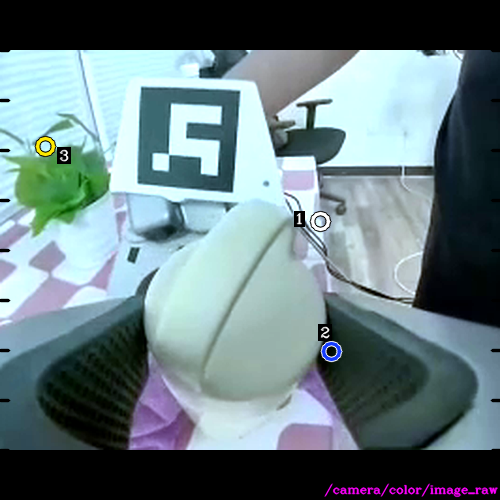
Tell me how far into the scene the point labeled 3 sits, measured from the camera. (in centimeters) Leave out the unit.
55.4
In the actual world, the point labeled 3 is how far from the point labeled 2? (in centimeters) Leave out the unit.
74.5
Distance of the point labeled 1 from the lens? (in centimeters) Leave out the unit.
42.2
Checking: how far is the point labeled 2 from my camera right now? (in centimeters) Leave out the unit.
7.4
